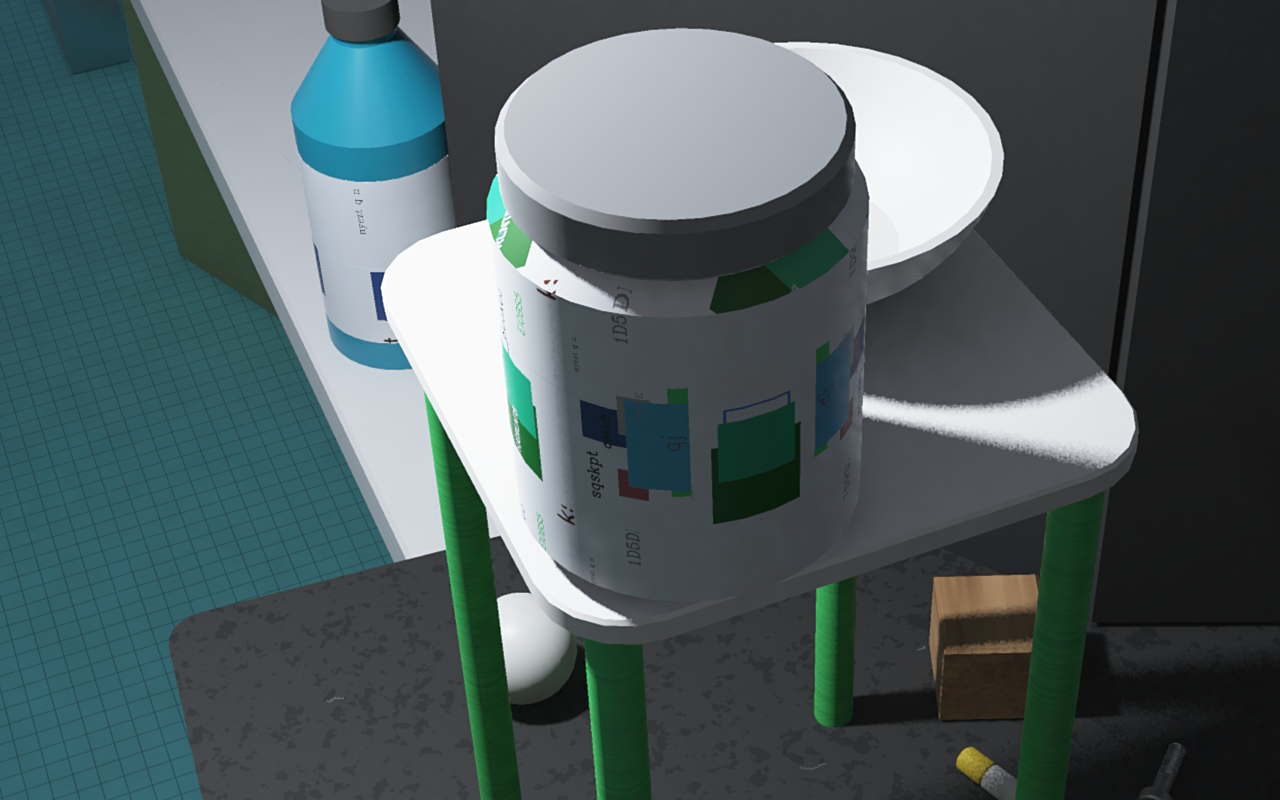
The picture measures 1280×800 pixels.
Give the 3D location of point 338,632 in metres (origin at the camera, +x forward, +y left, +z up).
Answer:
(0.814, 0.113, -0.087)

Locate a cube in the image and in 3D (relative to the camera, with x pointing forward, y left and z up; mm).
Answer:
(982, 644), at (746, -118, -84)

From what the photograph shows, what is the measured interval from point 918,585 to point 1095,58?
23.7 centimetres

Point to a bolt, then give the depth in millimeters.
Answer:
(1165, 775), 736 millimeters

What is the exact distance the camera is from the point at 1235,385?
721 mm

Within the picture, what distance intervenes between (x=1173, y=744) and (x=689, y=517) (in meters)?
0.35

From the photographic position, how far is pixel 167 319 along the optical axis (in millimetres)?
2269

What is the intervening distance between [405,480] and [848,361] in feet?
1.45

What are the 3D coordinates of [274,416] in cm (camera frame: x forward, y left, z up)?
(214.4, 36.2, -1.6)

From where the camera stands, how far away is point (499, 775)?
28.04 inches

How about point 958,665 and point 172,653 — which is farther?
point 172,653

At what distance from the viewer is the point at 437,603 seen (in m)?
0.82

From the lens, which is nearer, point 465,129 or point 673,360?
point 673,360

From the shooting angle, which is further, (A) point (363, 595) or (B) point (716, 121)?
(A) point (363, 595)

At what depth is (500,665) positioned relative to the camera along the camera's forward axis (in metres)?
0.68

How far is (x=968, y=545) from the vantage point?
0.82m

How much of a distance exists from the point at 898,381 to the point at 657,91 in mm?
124

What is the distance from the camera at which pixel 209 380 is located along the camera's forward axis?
2.19 m

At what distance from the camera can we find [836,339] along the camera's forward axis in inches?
17.73
